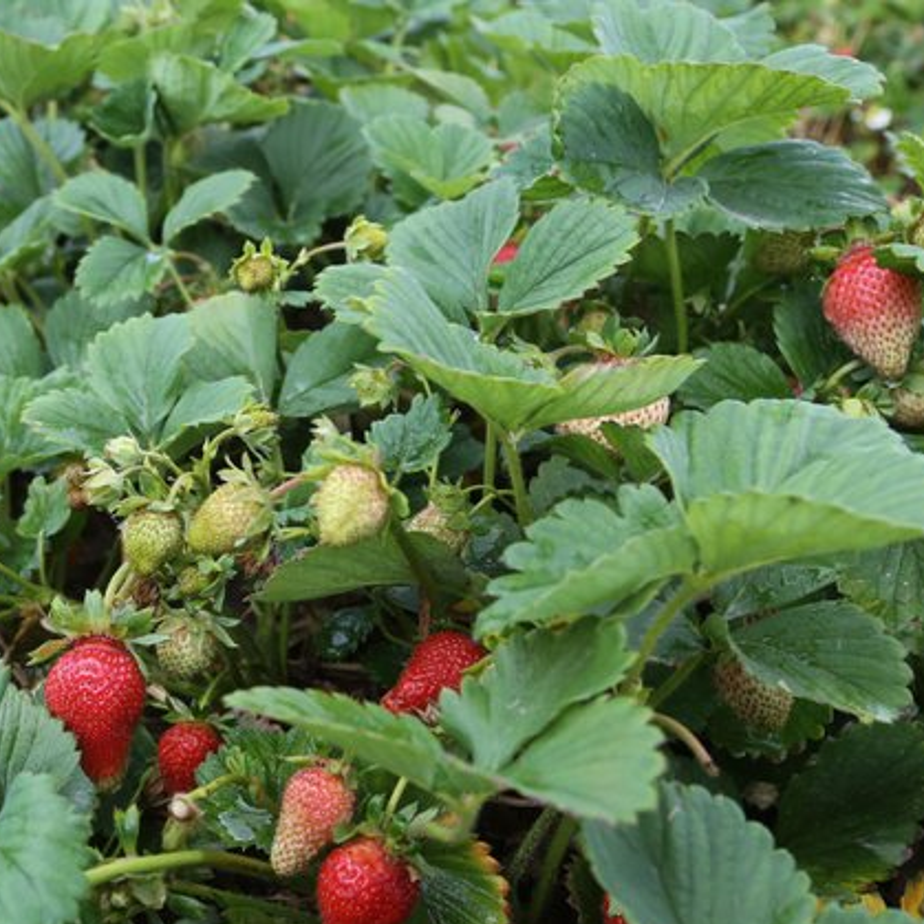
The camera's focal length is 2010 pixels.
Can you see whether the surface at [142, 104] or the green leaf at [797, 484] is farther from the camera?
The surface at [142, 104].
Compared with the surface at [380, 869], is the surface at [148, 400] farther from the camera?
Yep.
Is the ripe red strawberry at [98, 702] out past 40 inches from the camera?
Nope.
What's the z-distance of the surface at [181, 523] from the camera?
23.4 inches.
